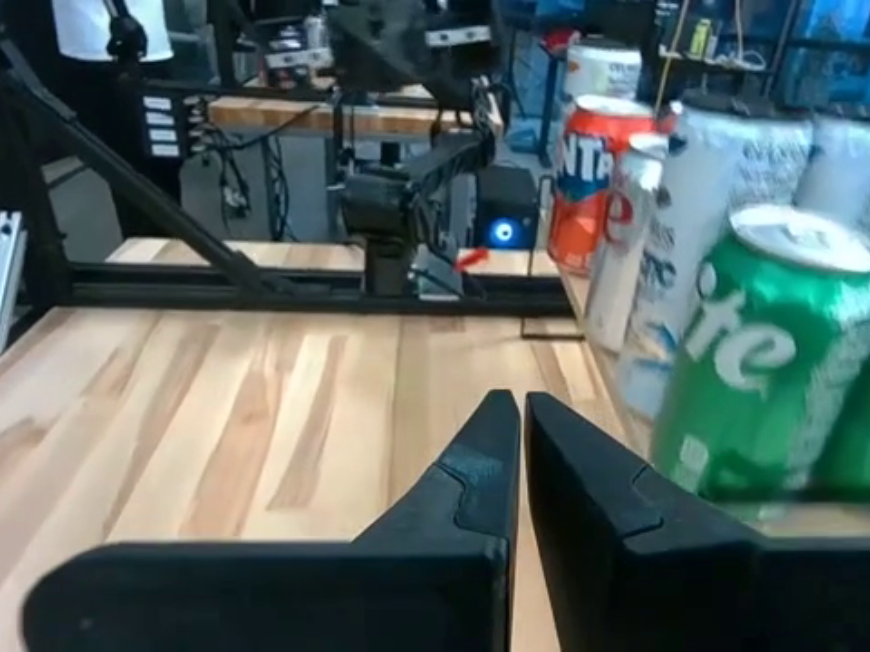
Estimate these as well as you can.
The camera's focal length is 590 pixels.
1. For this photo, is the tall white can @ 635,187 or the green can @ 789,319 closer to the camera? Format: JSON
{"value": "green can"}
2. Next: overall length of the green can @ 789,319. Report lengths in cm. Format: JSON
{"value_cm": 11.1}
